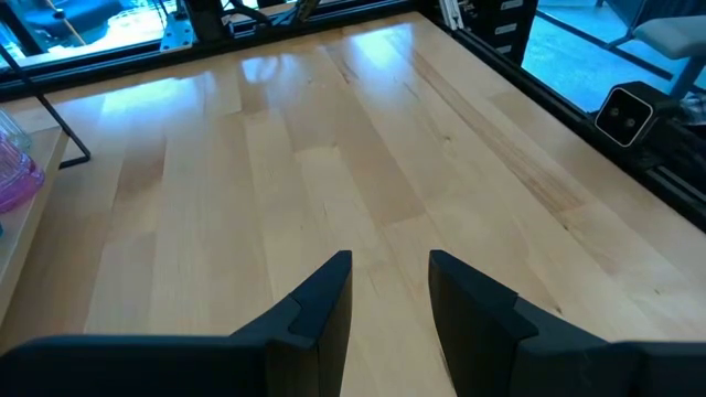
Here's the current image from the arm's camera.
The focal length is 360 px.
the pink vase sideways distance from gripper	293 millimetres to the left
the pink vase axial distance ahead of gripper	190 millimetres
